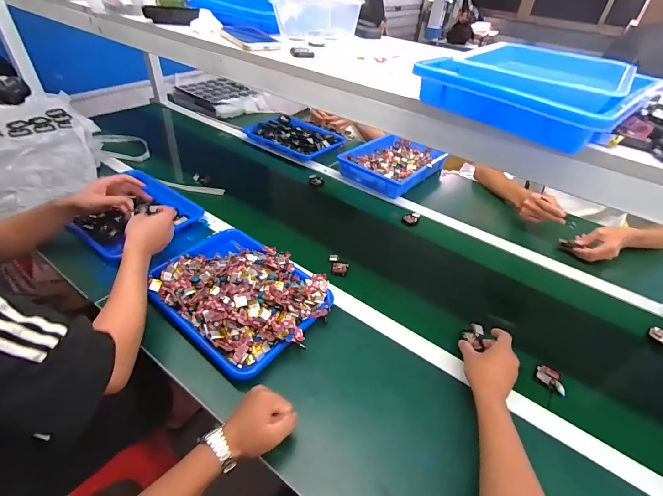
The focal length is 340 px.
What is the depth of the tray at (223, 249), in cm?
68.6
